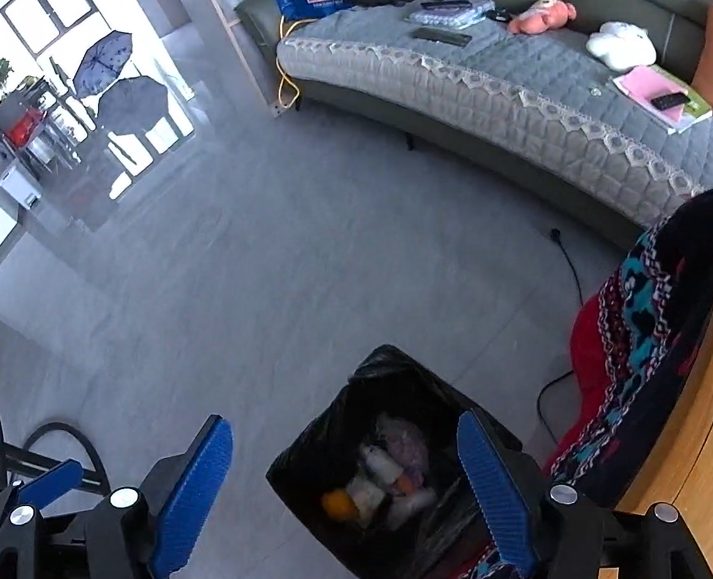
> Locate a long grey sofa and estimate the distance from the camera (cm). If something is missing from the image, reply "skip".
(503, 73), 71.5 cm
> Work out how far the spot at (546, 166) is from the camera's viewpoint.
72.0 cm
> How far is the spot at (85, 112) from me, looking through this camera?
276.7 cm
